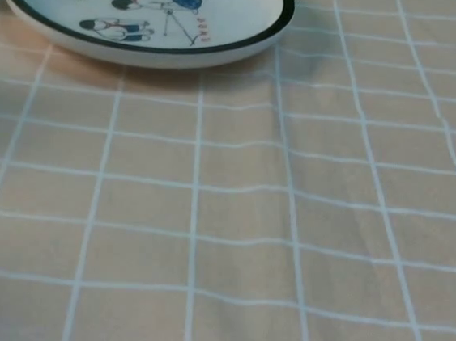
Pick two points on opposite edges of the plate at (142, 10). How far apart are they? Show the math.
Actual size ~ 17.4 cm
Edge pixels: (14, 12), (292, 12)
Apparent size = 292 - 14 = 278 px
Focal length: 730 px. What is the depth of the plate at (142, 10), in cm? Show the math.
Depth = focal length * actual size / apparent size = 730 * 17.4 / 278 = 45.7 cm
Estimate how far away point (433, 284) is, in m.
0.330
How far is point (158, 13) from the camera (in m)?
0.493
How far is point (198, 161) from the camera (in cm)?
38.3
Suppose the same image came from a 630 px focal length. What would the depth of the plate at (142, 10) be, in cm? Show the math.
Depth = focal length * actual size / apparent size = 630 * 17.4 / 278 = 39.4 cm
